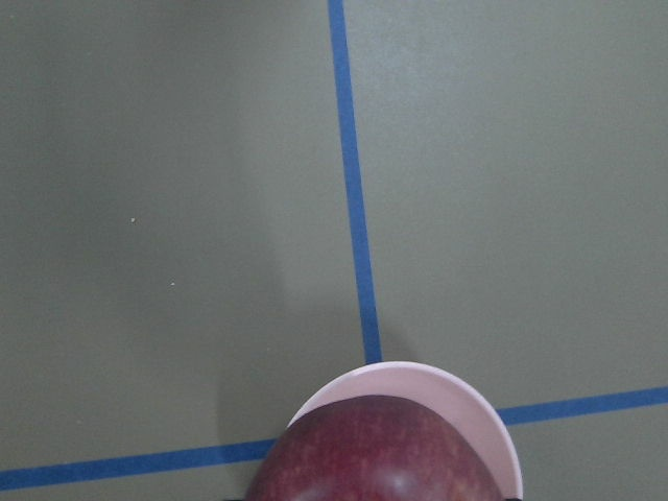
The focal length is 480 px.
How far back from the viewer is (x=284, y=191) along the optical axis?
0.294m

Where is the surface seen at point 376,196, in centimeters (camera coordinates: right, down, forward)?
(2.6, -3.5, 30.0)

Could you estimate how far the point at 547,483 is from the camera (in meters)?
0.289

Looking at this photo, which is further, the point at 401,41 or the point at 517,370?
the point at 401,41

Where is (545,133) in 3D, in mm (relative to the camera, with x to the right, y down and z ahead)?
(139, -79, 320)

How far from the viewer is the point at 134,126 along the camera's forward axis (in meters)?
0.288

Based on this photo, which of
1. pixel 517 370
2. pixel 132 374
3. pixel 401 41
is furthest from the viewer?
pixel 401 41

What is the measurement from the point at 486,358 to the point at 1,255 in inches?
11.27

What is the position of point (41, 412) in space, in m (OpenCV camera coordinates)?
(-0.158, 0.086, 0.260)

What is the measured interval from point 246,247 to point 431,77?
0.163 metres

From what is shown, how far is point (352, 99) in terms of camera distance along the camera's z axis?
1.006ft

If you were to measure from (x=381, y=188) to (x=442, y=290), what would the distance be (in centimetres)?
7.3

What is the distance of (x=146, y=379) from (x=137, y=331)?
0.027m

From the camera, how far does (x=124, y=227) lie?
0.916ft

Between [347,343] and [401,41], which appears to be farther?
[401,41]

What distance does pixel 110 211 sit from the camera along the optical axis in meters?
0.279

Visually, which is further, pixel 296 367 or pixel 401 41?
pixel 401 41

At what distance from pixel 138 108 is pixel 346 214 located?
0.459 feet

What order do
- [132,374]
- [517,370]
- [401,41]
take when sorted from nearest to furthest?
[132,374] → [517,370] → [401,41]

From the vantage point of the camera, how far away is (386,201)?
0.301 m

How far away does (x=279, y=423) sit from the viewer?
0.275 meters

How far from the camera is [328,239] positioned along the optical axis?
29.3 centimetres

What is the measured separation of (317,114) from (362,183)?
0.052 meters
